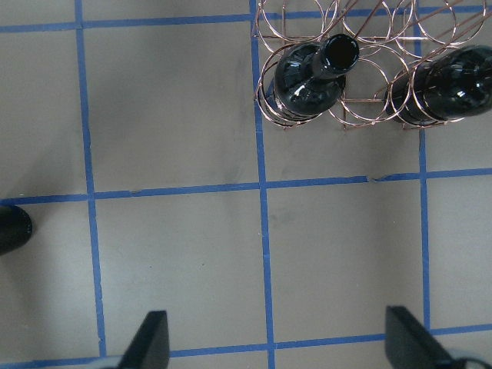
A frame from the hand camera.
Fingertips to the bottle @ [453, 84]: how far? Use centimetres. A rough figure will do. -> Around 32 cm to the bottle @ [453, 84].
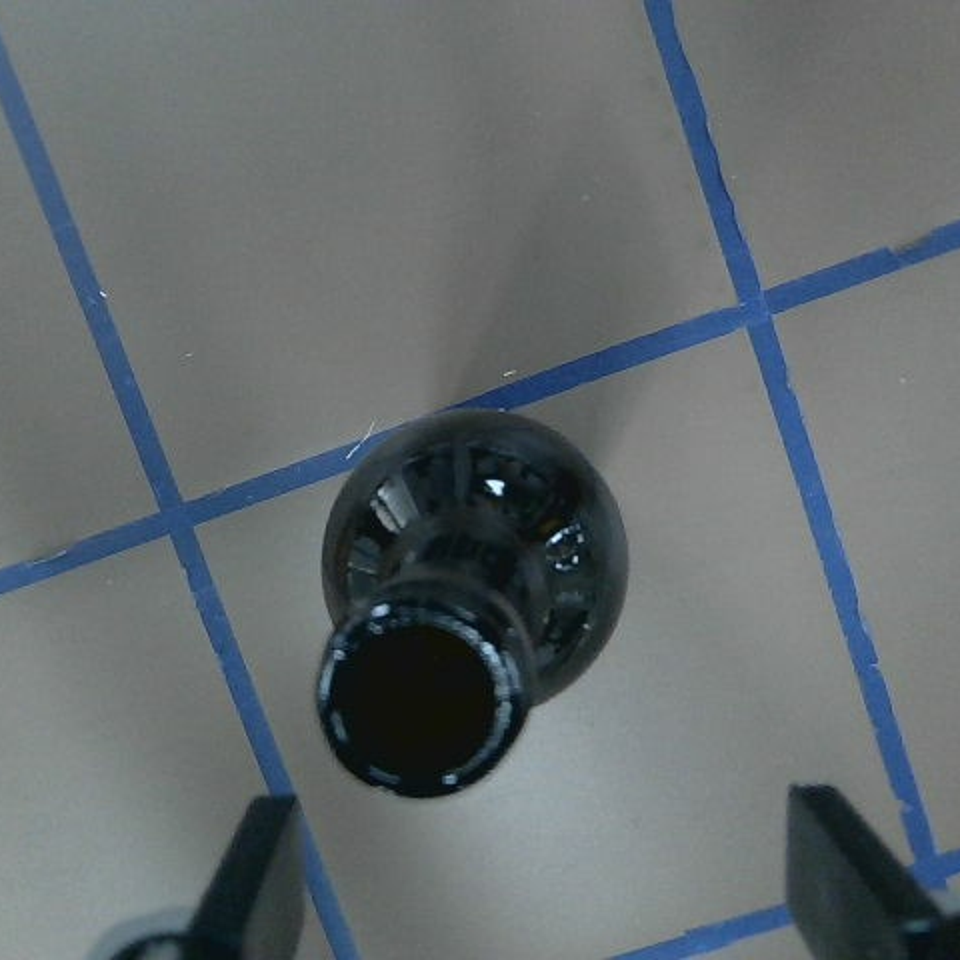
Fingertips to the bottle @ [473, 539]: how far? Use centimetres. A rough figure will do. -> Around 6 cm to the bottle @ [473, 539].
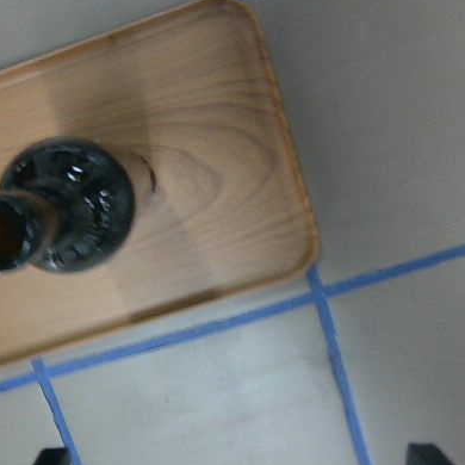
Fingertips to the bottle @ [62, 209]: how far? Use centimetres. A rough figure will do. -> Around 13 cm to the bottle @ [62, 209].
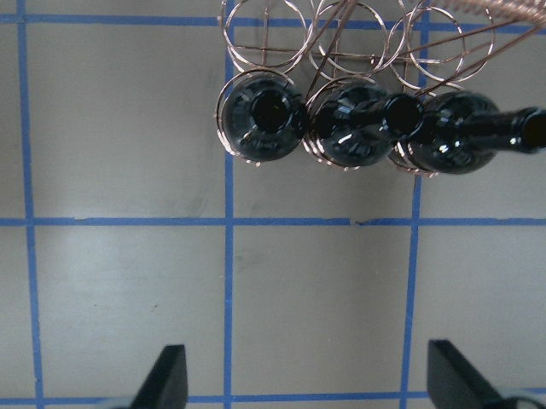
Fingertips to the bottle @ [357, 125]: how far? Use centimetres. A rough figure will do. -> Around 19 cm to the bottle @ [357, 125].
